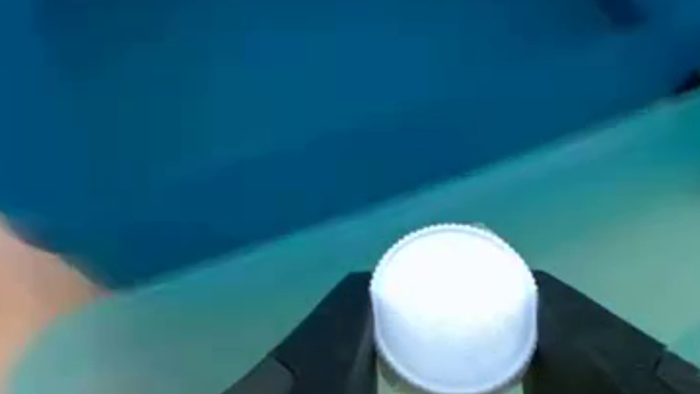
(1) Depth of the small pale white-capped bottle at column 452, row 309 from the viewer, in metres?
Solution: 0.089 metres.
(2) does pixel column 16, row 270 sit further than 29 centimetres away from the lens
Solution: No.
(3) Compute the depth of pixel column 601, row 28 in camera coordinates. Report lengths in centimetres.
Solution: 24.4 centimetres.
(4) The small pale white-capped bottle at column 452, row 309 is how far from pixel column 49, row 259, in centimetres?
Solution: 15.2 centimetres.
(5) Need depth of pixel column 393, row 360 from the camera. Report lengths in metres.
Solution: 0.085 metres.
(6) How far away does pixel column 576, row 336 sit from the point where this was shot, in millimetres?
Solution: 76 millimetres.
